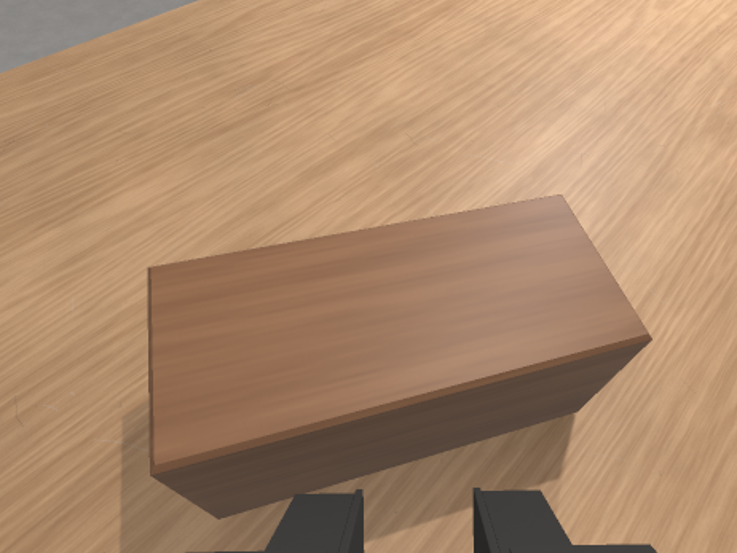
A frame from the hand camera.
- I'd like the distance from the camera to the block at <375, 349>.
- about 11.5 centimetres
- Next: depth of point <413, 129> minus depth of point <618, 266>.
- about 4.9 centimetres
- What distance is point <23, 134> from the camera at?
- about 24.1 centimetres
